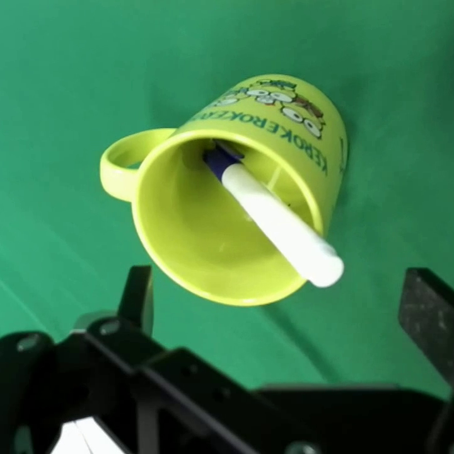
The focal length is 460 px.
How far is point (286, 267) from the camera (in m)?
0.22
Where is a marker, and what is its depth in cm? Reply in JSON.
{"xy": [275, 221], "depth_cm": 19.0}
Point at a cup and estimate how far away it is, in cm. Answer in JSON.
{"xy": [197, 227], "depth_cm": 25.0}
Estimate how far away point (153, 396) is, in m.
0.09
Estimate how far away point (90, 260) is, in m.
0.38
